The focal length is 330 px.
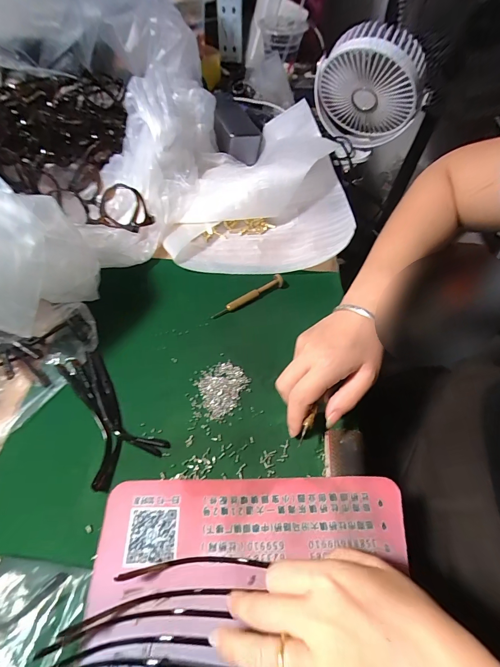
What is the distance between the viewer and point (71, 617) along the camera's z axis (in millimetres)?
227

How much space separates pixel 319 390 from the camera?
0.890ft

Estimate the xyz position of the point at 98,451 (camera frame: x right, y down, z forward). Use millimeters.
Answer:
(-130, 102, 288)

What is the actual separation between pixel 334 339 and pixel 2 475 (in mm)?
301

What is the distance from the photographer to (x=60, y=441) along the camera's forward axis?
0.29 meters

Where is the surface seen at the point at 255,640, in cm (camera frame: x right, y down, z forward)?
(0.3, 16.9, 18.4)

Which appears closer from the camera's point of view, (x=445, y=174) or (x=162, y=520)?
(x=162, y=520)

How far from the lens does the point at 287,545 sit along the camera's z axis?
0.26 m

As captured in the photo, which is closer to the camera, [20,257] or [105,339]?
[20,257]

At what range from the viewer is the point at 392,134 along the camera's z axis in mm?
543

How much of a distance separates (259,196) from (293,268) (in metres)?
0.10

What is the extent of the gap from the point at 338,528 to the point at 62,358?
0.977 feet

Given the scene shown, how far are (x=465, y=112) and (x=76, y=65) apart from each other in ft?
3.11

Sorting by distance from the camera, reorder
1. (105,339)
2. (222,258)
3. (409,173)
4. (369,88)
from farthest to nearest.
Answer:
(409,173), (369,88), (222,258), (105,339)

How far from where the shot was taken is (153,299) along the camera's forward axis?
1.277 feet

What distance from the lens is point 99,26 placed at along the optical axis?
50.2cm

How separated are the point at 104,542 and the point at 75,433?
0.09m

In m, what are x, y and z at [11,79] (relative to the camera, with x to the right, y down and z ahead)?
(-0.380, -0.406, 0.534)

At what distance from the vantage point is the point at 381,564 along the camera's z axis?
0.21 m

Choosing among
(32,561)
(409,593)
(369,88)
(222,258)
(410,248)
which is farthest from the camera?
(369,88)

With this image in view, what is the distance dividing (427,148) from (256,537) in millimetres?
1130

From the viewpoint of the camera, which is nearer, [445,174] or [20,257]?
[20,257]

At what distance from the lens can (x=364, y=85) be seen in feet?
1.61
